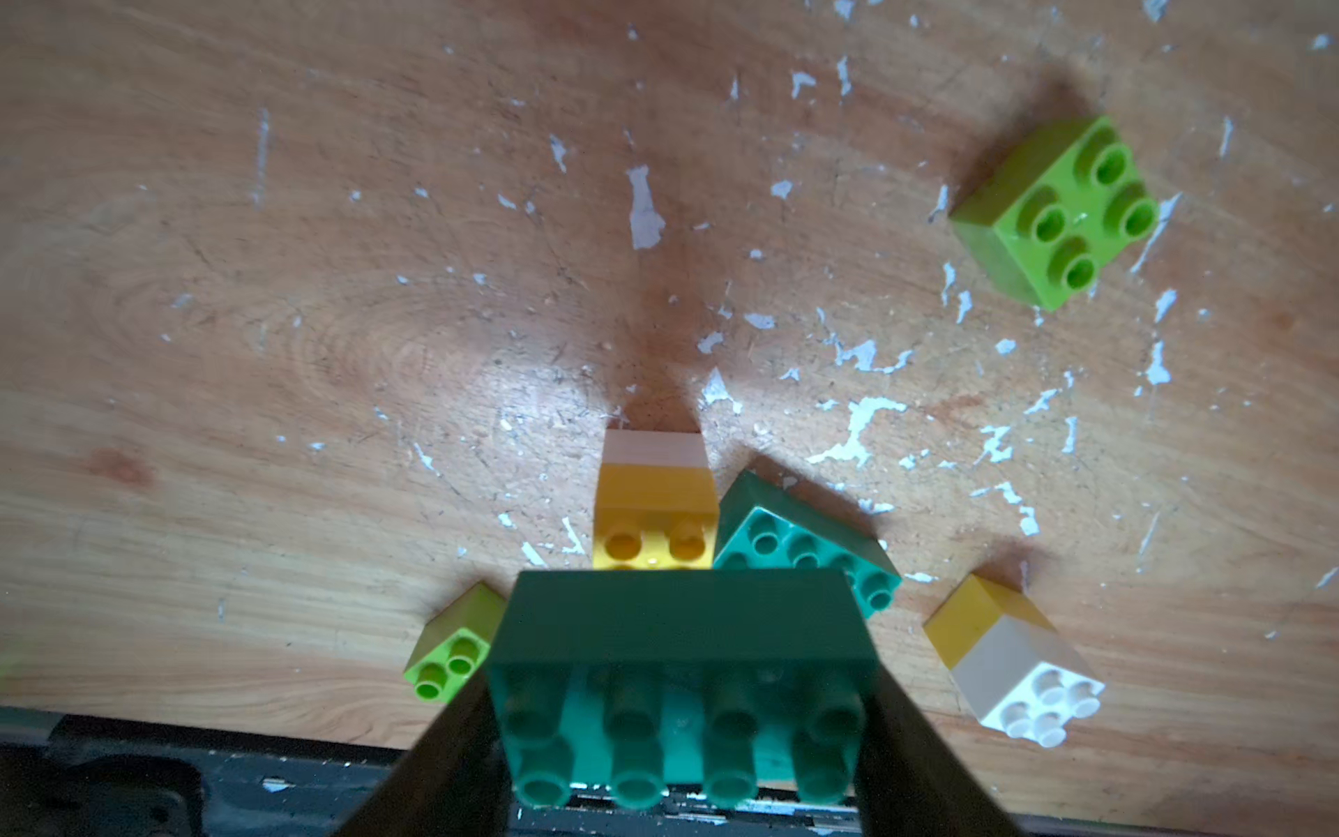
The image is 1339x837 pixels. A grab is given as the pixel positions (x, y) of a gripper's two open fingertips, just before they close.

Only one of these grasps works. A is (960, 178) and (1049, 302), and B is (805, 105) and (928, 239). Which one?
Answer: A

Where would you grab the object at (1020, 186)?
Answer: [[924, 151], [1088, 317]]

